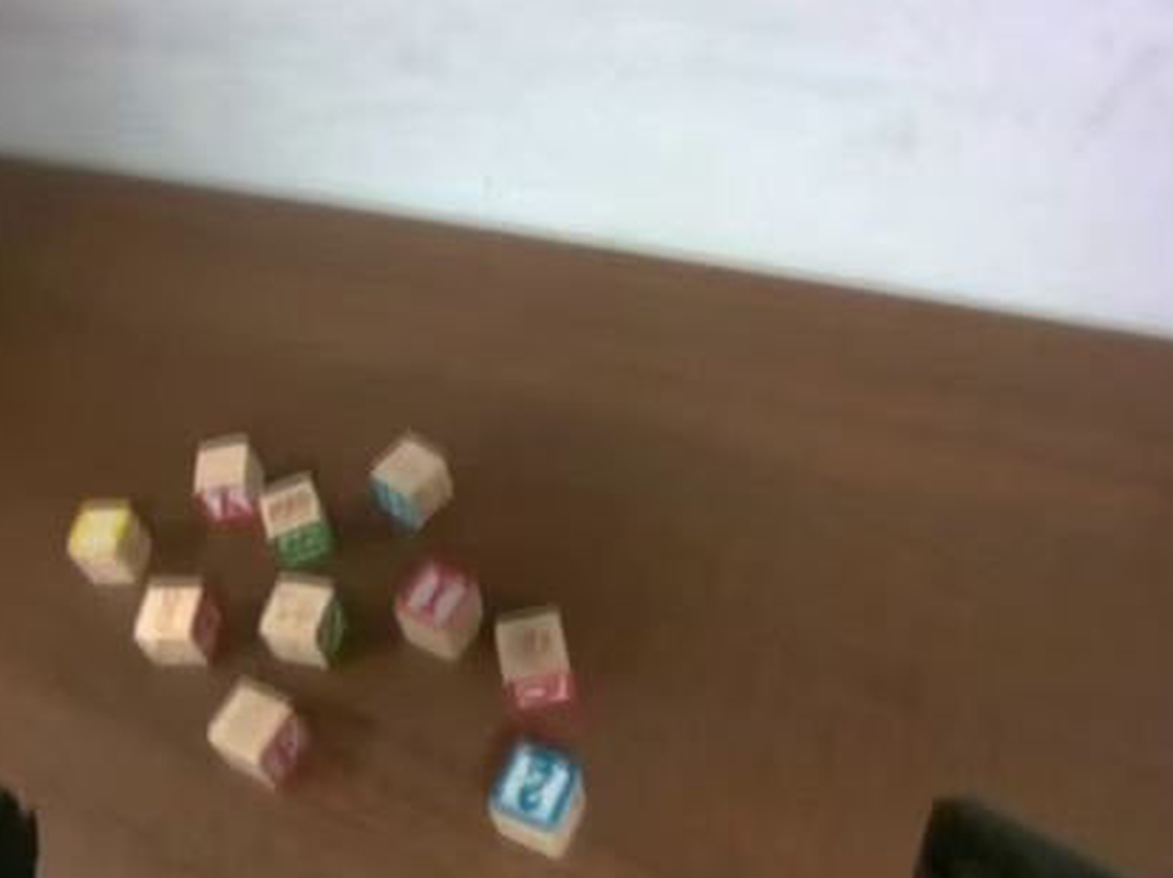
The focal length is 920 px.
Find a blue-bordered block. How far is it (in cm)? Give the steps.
Pixel: (539, 800)
Edge pixels: (500, 782), (579, 815)
Apparent size = √((579 - 500)² + (815 - 782)²) = 86 px
True size ≈ 3.4 cm
Distance from the camera = focal length · true size / apparent size = 920 · 3.4 / 86 = 36.4 cm
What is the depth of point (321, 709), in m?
0.451
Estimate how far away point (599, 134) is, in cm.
58.1
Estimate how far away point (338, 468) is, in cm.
55.1
